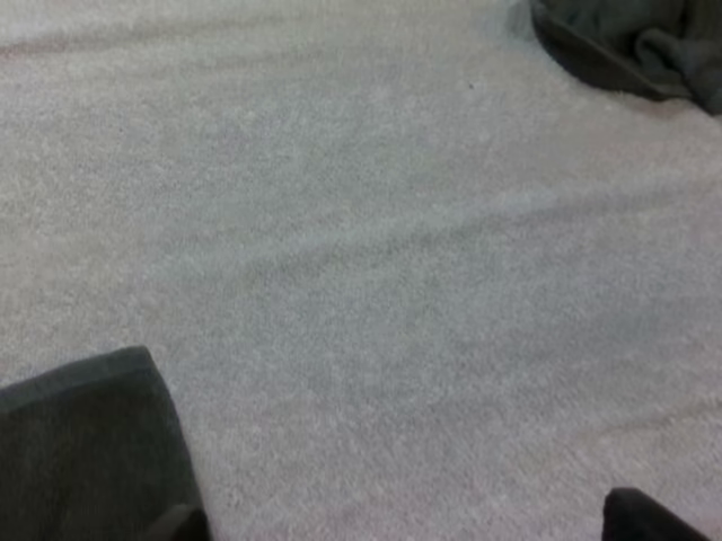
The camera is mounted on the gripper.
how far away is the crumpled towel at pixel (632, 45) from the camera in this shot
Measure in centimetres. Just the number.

49.9

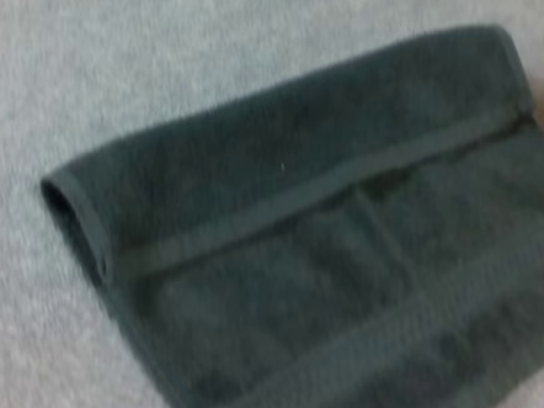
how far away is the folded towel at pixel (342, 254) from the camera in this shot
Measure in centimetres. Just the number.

36.4

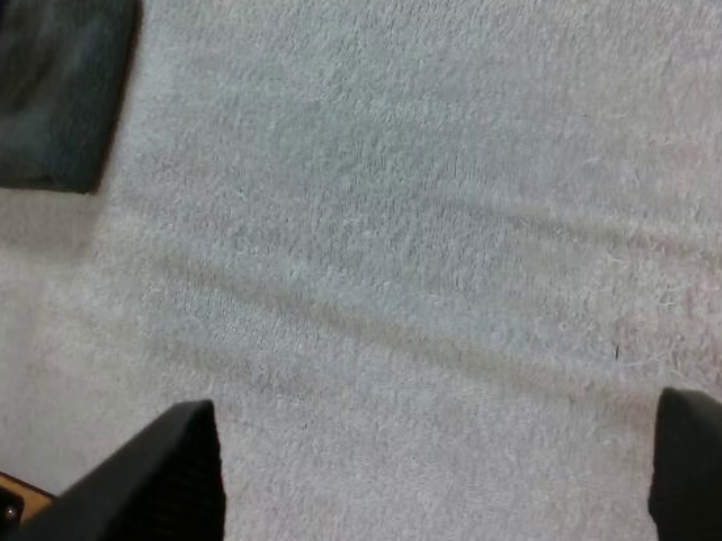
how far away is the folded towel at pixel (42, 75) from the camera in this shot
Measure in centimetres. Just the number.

54.3

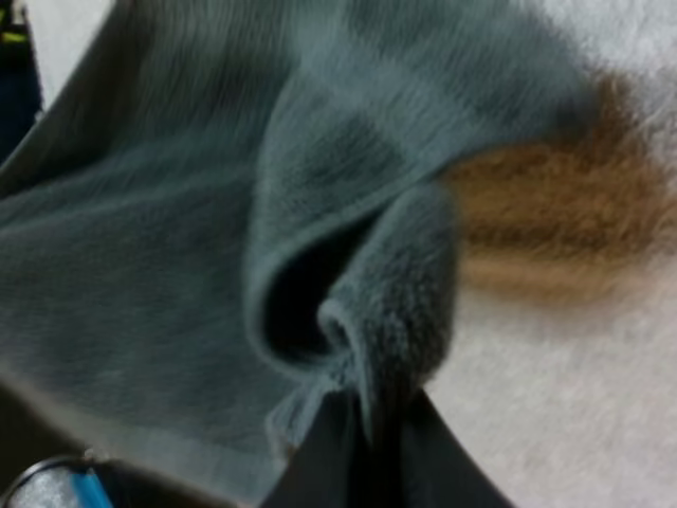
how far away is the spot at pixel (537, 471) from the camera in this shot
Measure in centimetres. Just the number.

28.6

